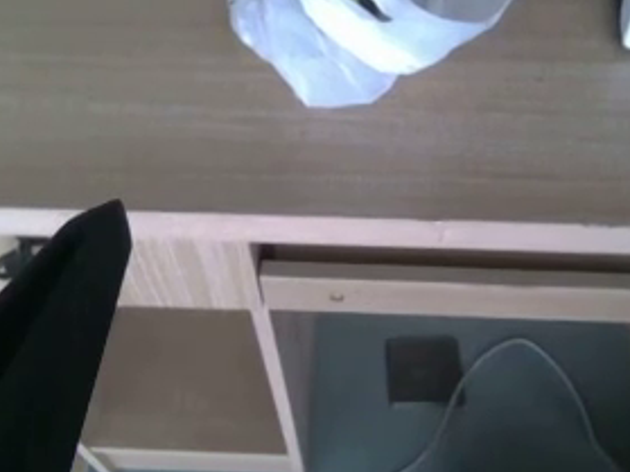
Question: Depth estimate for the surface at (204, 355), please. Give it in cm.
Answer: 102.8 centimeters

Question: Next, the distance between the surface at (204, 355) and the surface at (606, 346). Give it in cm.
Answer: 60.8 centimeters

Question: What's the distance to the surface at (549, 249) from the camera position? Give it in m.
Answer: 0.441 meters

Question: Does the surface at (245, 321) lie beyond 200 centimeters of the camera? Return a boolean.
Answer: False

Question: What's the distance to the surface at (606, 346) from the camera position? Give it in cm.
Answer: 111.7 centimeters

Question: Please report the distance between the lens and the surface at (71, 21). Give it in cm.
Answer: 53.4 centimeters

